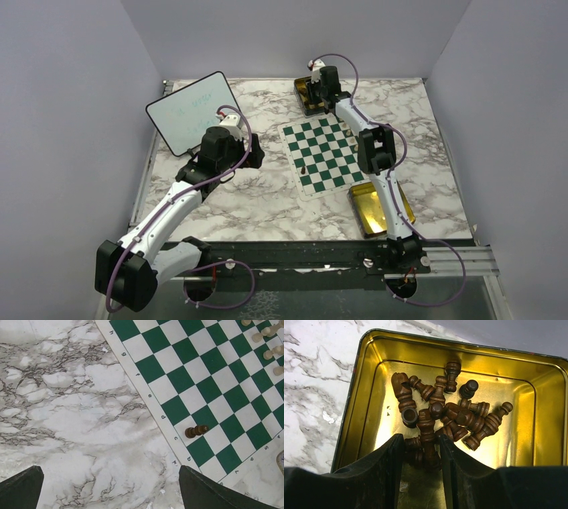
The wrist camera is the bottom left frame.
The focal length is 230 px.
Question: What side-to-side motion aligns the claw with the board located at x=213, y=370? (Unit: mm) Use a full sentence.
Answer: Centering the tool tip on the board located at x=213, y=370 calls for a sideways translation of 162 mm to the right.

